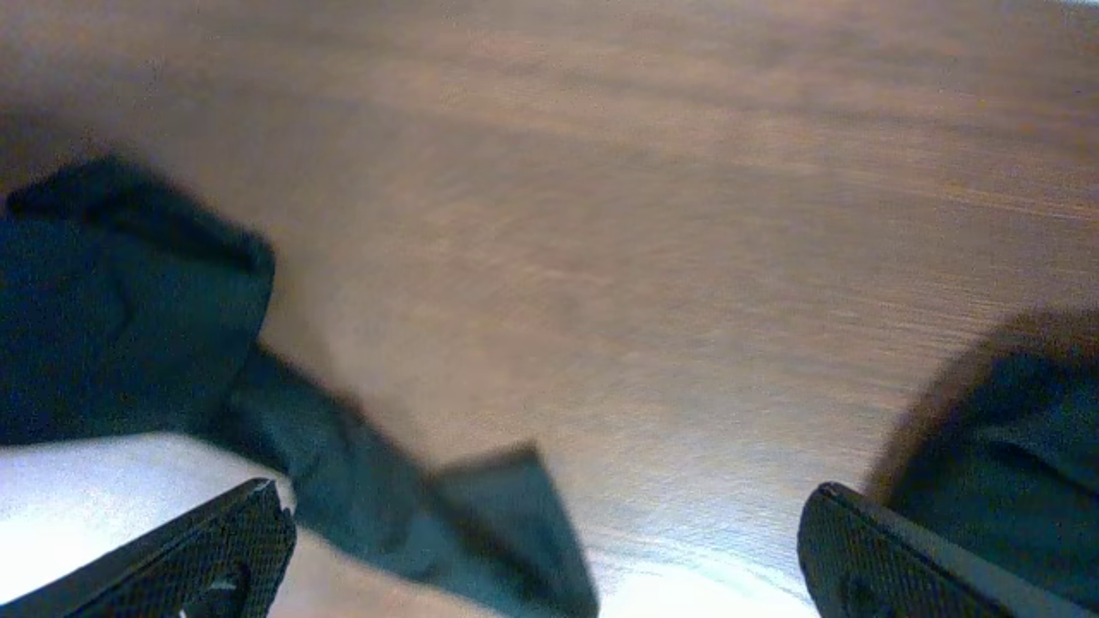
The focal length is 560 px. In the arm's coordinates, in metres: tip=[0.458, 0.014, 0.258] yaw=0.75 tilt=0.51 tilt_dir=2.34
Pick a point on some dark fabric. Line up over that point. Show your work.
Dark fabric: pixel (134, 280)
Going straight down, the gripper lands at: (549, 395)
Error right in the picture ≈ -0.269 m
Error up in the picture ≈ 0.072 m
Picture right, in the arm's axes = (cos(yaw), sin(yaw)) = (cos(0.75), sin(0.75)) = (0.732, 0.682)
Picture up, in the arm's axes = (-sin(yaw), cos(yaw)) = (-0.682, 0.732)
Move = error right * picture right + error up * picture up = -0.269 * (0.732, 0.682) + 0.072 * (-0.682, 0.732) = (-0.246, -0.131) m
Target = tip + move = (0.458, 0.014) + (-0.246, -0.131) = (0.212, -0.117) m
Distance to move = sqrt((-0.246)^2 + (-0.131)^2) = 0.279 m
Lined up before moving (within 0.02 m)? 0.279 >= 0.02, so no
